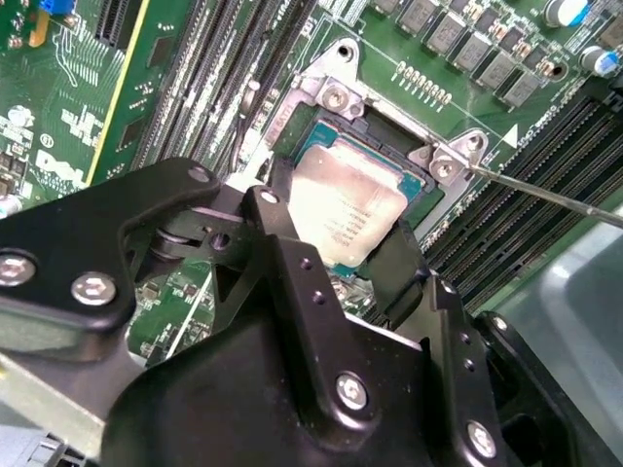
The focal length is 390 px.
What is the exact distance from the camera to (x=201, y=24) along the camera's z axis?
0.124 meters

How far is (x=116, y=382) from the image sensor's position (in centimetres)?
6.1

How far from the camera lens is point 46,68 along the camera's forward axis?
13.6 centimetres

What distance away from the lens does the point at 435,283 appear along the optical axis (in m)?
0.115

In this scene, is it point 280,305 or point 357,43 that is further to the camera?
point 357,43

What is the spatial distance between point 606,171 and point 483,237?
1.91 inches

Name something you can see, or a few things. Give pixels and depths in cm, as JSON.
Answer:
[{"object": "black square socket", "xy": [379, 142], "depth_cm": 14.0}]

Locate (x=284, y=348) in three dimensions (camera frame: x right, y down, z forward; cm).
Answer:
(-0.5, 2.2, 7.2)

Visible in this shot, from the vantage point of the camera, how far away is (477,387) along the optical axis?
0.264ft

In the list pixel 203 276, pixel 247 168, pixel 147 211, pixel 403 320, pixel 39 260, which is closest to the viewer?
pixel 39 260

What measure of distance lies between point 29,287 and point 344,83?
108mm

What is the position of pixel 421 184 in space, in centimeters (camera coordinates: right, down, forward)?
(4.1, -1.7, 14.4)

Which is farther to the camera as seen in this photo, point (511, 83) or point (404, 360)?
point (511, 83)

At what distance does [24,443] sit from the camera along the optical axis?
0.693ft

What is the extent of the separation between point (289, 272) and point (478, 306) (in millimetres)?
128

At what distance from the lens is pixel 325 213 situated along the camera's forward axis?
0.477ft

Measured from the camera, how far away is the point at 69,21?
0.419ft
